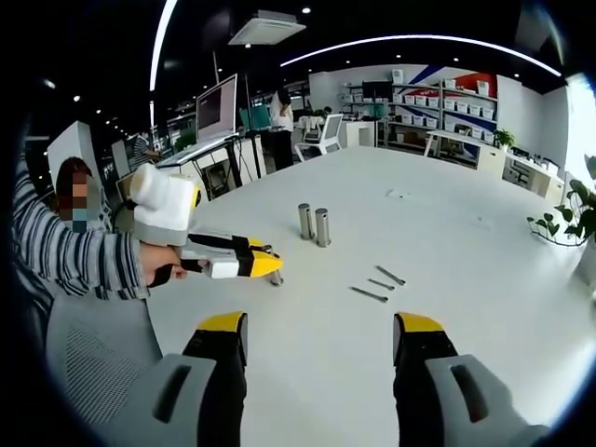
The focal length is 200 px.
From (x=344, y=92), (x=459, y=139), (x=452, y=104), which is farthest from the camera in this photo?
(x=344, y=92)

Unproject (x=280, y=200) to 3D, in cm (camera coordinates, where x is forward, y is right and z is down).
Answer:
(51.4, -7.7, -7.3)

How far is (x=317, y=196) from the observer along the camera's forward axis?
510 millimetres

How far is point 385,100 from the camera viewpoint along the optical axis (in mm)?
4320

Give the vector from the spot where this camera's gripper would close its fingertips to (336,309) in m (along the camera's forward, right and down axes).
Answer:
(0.104, 0.029, 0.040)

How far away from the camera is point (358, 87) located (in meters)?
4.73

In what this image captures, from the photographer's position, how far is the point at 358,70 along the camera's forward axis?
439.8 cm

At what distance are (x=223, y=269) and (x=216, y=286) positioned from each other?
117mm

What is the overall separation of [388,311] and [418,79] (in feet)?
19.67

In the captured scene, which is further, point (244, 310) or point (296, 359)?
point (244, 310)

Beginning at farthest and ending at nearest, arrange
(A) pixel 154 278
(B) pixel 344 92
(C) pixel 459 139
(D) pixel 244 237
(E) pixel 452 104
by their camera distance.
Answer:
(B) pixel 344 92, (E) pixel 452 104, (C) pixel 459 139, (D) pixel 244 237, (A) pixel 154 278

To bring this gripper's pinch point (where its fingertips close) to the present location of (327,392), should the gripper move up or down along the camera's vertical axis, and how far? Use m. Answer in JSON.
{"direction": "down", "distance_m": 0.099}

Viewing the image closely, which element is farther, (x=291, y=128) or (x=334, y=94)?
(x=334, y=94)

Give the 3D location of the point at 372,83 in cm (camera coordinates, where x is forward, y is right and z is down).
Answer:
(305.4, 127.4, -293.8)

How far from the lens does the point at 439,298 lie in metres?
0.21

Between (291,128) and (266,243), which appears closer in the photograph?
(266,243)

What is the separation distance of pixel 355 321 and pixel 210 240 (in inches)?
7.85

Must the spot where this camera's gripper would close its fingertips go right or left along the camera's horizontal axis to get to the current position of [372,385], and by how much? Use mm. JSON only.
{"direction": "right", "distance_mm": 58}

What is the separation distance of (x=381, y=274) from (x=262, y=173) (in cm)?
227.2

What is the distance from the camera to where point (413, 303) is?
218 mm

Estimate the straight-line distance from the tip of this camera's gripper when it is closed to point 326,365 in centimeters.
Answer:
9.3

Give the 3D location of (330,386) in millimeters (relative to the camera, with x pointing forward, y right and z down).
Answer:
(148, 20, 156)

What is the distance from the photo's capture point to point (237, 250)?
216 millimetres

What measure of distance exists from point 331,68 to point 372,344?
7.01 meters

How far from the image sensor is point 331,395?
13.9 centimetres

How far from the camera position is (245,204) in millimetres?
517

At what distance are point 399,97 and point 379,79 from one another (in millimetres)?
824
